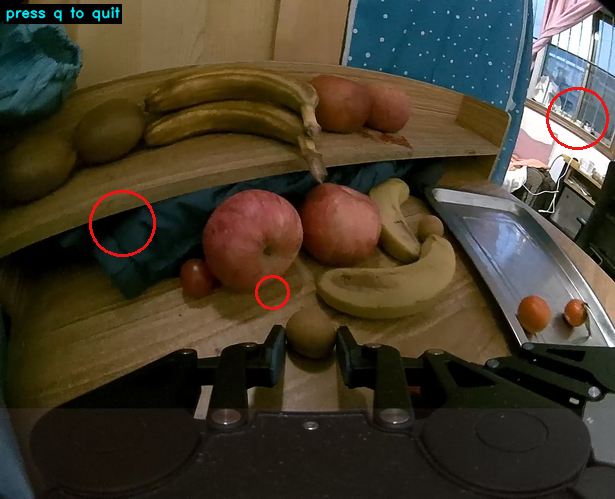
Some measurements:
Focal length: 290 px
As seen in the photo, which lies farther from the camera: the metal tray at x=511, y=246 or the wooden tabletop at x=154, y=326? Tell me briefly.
the metal tray
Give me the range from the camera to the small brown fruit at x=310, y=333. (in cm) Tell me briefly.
The small brown fruit at x=310, y=333 sits about 14.3 cm away.
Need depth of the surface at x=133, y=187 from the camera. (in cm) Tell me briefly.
Approximately 16.2 cm.
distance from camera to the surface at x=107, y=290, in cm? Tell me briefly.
About 17.5 cm.
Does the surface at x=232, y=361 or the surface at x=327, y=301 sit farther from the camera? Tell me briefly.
The surface at x=327, y=301, by depth.
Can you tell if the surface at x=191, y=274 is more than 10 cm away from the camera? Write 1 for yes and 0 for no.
1
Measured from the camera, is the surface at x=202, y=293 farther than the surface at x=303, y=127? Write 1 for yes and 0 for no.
0
